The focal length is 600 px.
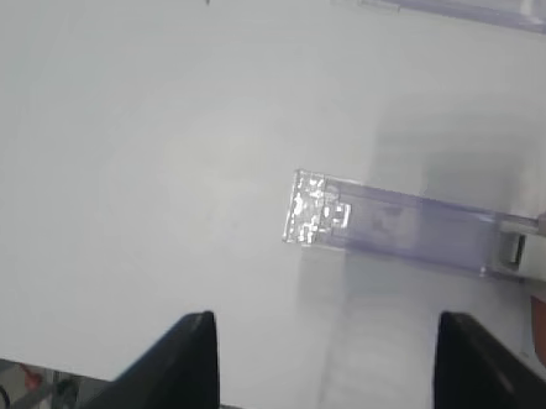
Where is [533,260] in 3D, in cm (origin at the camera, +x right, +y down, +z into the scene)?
(11.6, 2.5, 26.3)

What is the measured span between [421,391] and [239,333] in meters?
0.10

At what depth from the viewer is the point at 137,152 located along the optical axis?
32.7cm

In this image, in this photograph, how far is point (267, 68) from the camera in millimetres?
317

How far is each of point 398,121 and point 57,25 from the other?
186 mm

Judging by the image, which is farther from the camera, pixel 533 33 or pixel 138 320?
pixel 138 320

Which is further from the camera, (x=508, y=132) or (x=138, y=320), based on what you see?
(x=138, y=320)

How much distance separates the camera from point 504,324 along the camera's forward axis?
309mm

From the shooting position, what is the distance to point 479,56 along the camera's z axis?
30.4 centimetres

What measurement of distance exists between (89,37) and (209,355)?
0.26 meters

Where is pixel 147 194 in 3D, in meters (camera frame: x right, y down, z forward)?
(-0.066, -0.005, 0.328)

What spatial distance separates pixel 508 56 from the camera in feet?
0.99

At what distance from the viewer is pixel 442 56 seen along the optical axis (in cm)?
30.6

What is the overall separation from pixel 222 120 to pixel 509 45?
0.503 ft

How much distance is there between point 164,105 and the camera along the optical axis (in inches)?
12.77

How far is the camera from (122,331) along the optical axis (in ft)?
1.09

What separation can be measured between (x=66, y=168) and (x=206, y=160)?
75 mm

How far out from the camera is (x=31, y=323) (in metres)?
0.34

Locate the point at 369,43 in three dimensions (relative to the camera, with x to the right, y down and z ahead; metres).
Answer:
(0.050, -0.083, 0.311)

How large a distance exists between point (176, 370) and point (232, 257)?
231 millimetres
